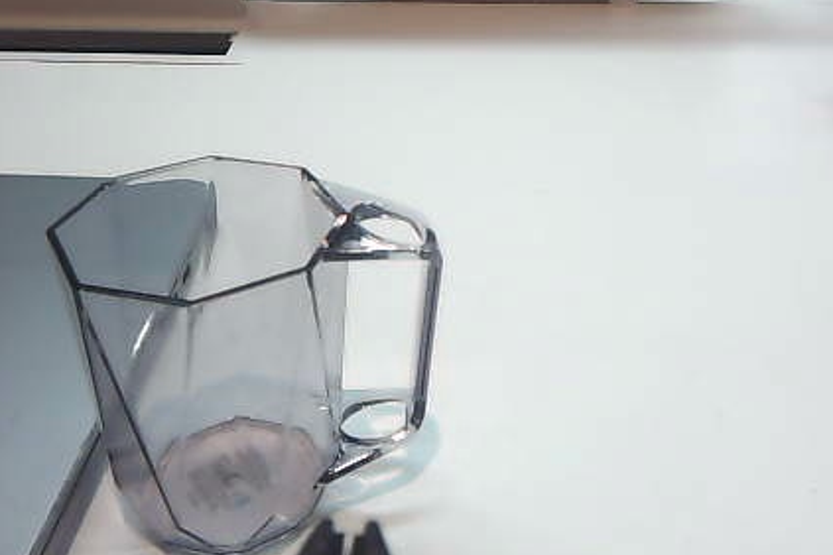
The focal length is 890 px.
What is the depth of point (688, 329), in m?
0.38
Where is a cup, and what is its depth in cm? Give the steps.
Location: (207, 266)
Edge pixels: (220, 158), (316, 505)
Size in the image = √((316 − 220)² + (505 − 158)²) = 360 px
True size ≈ 11.4 cm
Depth = focal length × true size ÷ size in the image = 890 × 11.4 ÷ 360 = 28.2 cm
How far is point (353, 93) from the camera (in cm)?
60.3
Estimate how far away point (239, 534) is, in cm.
27.1
